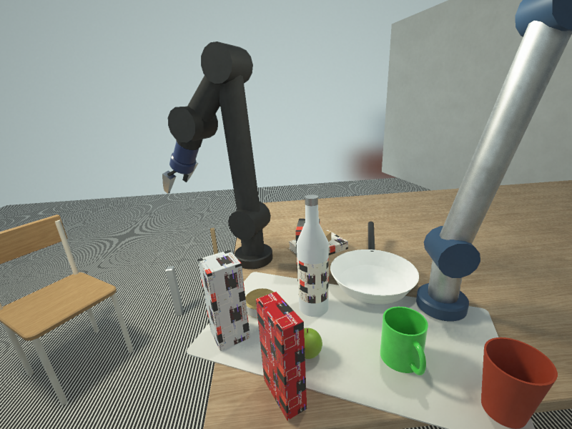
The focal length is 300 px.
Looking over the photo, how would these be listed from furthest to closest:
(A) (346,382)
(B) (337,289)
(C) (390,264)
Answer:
(C) (390,264) > (B) (337,289) > (A) (346,382)

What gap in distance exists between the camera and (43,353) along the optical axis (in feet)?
4.619

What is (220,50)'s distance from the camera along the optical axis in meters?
0.747

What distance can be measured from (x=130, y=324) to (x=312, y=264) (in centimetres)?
192.1

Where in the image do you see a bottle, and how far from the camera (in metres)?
[312, 262], 0.679 metres

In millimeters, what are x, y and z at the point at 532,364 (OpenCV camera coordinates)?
(400, 243, 479)

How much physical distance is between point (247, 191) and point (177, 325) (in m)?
1.544

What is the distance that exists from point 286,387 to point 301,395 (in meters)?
0.044

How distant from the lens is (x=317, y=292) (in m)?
0.709

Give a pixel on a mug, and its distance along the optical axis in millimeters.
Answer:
(404,345), 551 millimeters

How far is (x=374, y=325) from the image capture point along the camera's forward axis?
2.281ft

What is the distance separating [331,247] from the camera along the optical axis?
3.336 ft

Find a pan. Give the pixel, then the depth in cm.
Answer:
(374,274), 88.8 cm

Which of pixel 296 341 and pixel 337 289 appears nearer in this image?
pixel 296 341

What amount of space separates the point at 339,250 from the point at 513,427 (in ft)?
2.077

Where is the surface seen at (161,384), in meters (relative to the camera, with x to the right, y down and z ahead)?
(-0.680, 0.926, 1.610)

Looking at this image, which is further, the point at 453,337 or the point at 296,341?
the point at 453,337

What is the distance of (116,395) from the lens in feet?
5.129

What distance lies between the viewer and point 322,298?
2.361 ft

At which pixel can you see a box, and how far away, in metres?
[282, 353], 0.445 metres

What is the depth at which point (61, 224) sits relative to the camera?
1745mm
